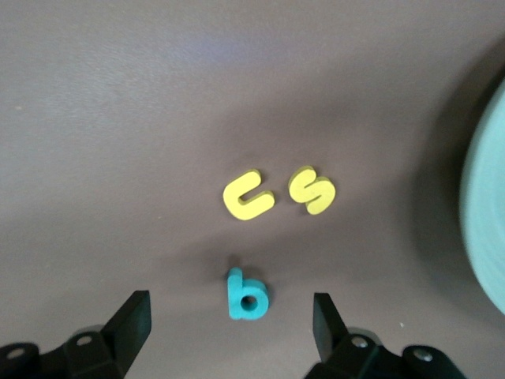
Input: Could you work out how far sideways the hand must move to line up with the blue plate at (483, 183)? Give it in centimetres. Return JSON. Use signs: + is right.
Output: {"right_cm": 11.7}
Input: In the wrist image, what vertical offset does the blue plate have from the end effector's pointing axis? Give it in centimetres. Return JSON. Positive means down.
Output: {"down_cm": -6.5}
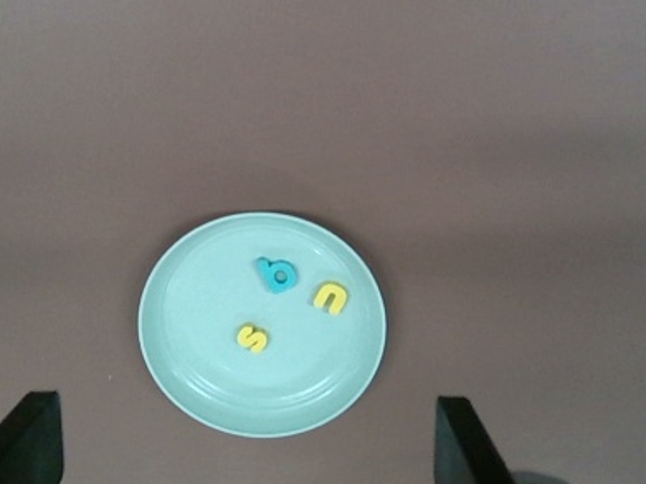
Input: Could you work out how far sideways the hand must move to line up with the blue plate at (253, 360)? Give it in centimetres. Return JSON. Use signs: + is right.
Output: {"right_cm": -2.2}
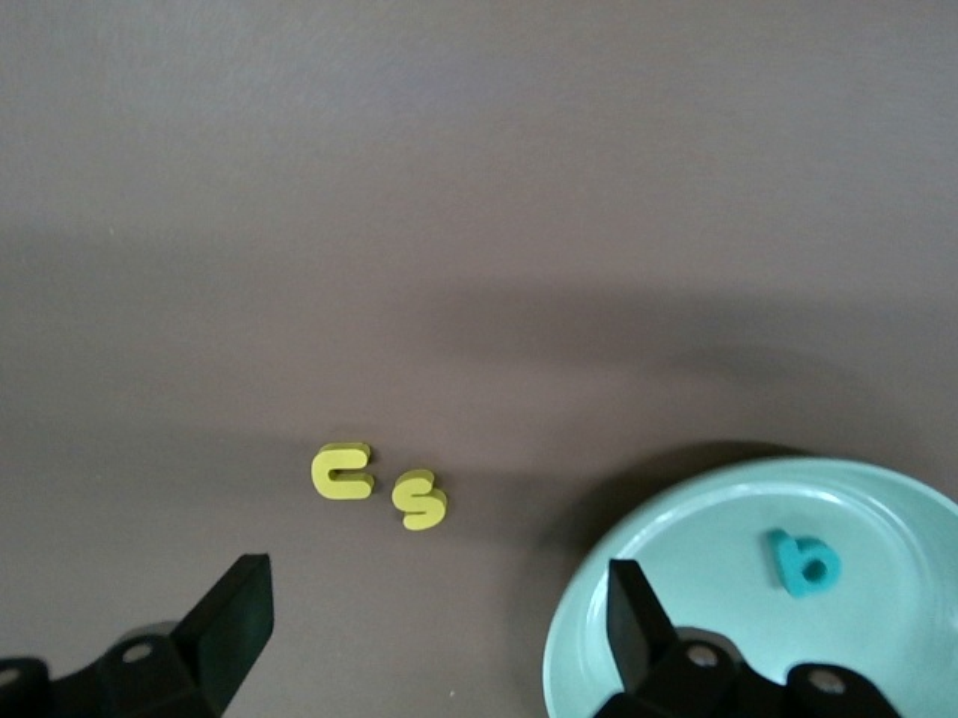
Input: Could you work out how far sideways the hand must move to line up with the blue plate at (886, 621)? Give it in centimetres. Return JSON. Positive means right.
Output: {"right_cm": 19.7}
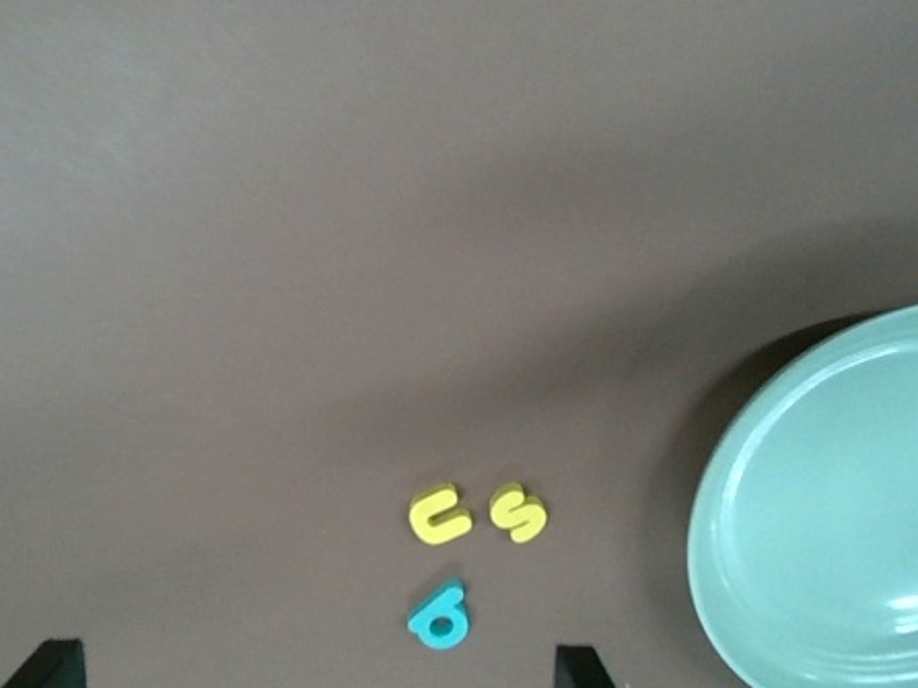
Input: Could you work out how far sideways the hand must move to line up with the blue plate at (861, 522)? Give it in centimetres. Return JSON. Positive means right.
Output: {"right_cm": 22.4}
